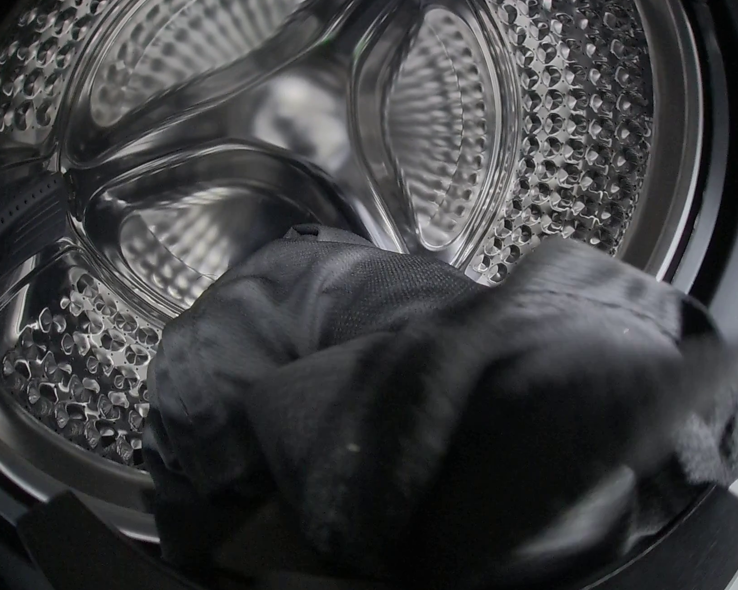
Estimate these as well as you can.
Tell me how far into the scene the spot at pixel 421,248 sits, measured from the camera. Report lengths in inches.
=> It's roughly 11.4 in from the lens.
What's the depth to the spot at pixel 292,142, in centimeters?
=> That's 17.9 cm.
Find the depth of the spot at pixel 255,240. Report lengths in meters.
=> Estimated at 0.244 m.
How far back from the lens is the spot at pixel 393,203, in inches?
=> That's 9.5 in.
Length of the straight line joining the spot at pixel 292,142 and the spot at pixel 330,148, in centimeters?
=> About 3.4 cm.
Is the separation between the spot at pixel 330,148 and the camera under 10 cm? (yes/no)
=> No
